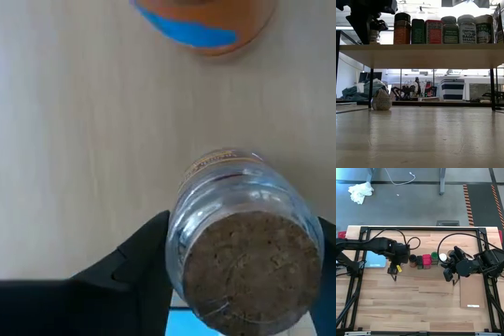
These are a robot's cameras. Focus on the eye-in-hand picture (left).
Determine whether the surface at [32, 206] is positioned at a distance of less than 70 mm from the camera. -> No.
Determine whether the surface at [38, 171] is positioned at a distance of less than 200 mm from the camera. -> Yes.
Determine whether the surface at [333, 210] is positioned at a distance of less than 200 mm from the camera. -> Yes.
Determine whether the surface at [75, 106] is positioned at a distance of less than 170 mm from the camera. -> Yes.
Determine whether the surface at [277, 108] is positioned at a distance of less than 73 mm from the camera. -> No.
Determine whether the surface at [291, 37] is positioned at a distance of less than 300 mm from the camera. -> Yes.
